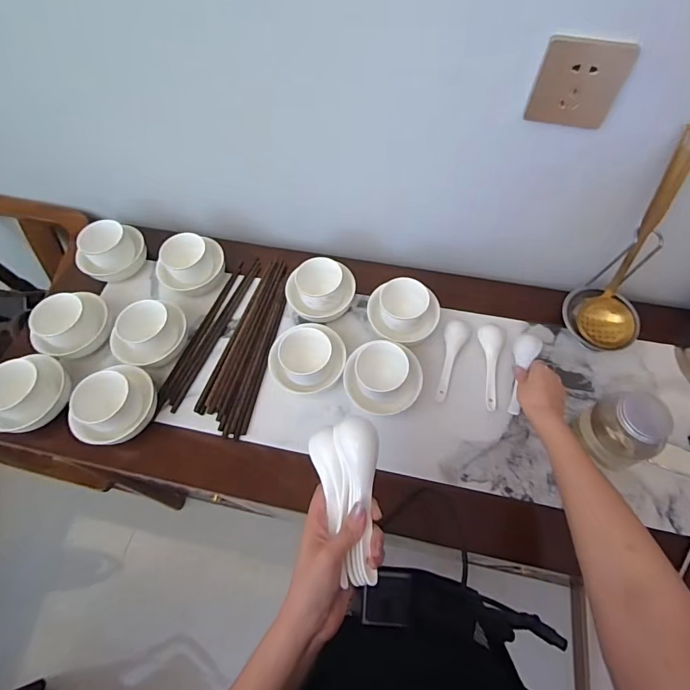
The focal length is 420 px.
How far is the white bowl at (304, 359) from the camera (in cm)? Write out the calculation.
Edges: (304, 325), (304, 385)
Real span across the line of sight ~ 8.7 cm
Apparent span = 385 - 325 = 60 px
Depth = focal length * real span / apparent span = 420 * 8.7 / 60 = 60.9 cm
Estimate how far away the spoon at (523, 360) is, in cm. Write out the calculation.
Edges: (535, 335), (508, 412)
Real span across the line of sight ~ 12.0 cm
Apparent span = sqrt((535 - 508)**2 + (412 - 335)**2) = 82 px
Depth = focal length * real span / apparent span = 420 * 12.0 / 82 = 61.5 cm
